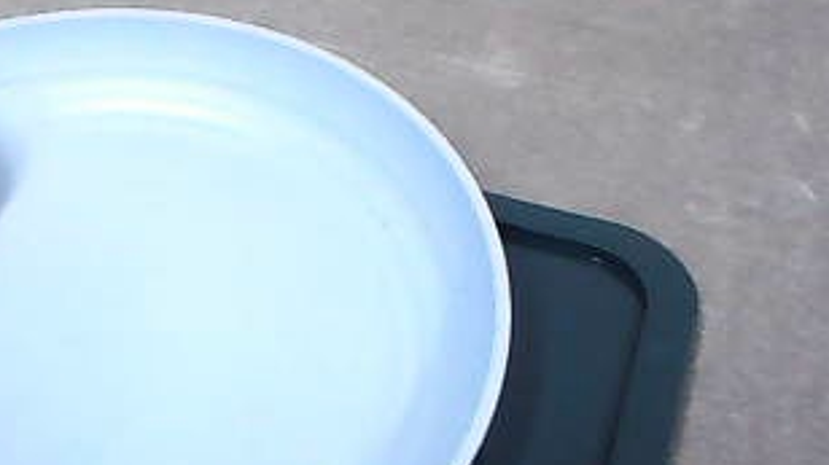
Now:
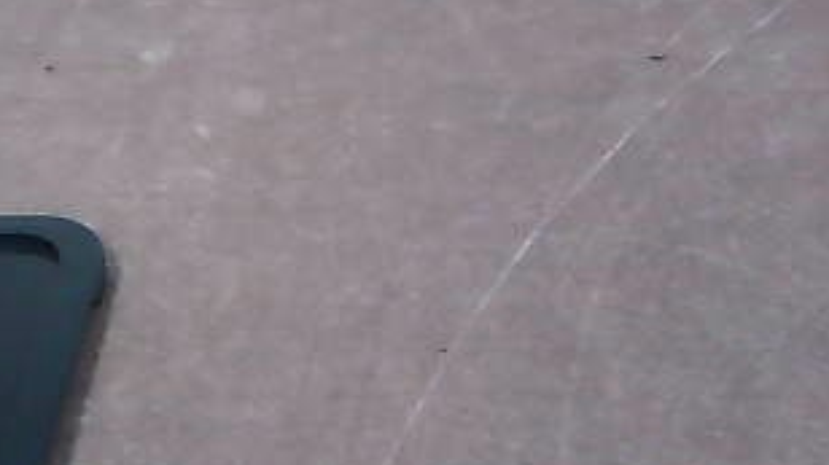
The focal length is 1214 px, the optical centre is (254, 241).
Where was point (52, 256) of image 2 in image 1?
[636, 291]
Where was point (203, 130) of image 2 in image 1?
[802, 121]
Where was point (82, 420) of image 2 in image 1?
out of view
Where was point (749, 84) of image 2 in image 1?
out of view
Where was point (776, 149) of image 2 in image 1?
out of view
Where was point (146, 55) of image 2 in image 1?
out of view
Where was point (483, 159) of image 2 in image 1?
out of view
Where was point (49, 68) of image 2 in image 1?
out of view
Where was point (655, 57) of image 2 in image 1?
out of view
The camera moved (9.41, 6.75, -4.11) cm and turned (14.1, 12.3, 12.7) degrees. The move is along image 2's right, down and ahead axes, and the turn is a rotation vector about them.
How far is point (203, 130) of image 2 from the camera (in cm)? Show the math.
Same point in image 1: (802, 121)
Lens distortion: small
Corrected for the turn = (802, 121) rotated by (-14.1, -12.3, -12.7) degrees = (507, 336)
Disparity in x = 507 − 203 = 304 px
Pixels from centre = 507 − 254 = 253 px
Depth = (focal length × move right − pixels from centre × move ahead) ÷ disparity = (1214 × 9.41 − 253 × (-4.11)) ÷ 304 = (11423.74 − (-1039.83)) ÷ 304 = 12463.57 ÷ 304 = 41.0 cm
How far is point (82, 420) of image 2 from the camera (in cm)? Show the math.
Same point in image 1: out of view, so can't triangulate
Depth by eye ≈ 29.8 cm
